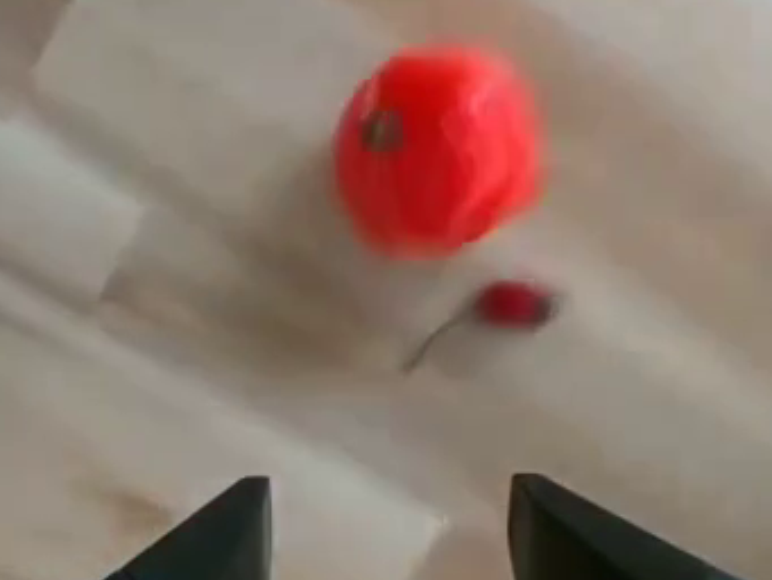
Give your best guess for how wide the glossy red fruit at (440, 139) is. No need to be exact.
2 in
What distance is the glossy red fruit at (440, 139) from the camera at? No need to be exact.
8 in
